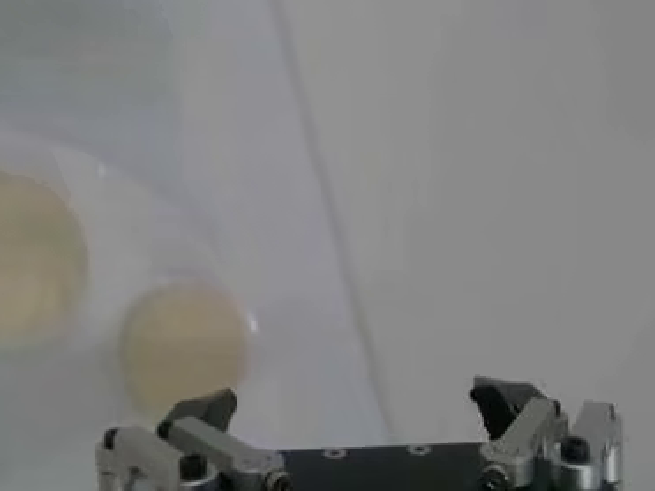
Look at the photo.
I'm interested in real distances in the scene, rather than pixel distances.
The distance separating the point at (638, 52) and the point at (638, 226) is roughly 12.4 cm.
Depth comparison of the point at (521, 226) and the point at (232, 15): the farther is the point at (232, 15).
Between the point at (232, 15) and the point at (574, 216), the distance is 35.8 cm.
From where the picture was taken, the point at (638, 52) is about 41.6 cm away.
Relative to the camera, the point at (574, 216) sits at a depth of 44.9 cm.
In camera coordinates, the point at (638, 226) has a depth of 42.3 cm.
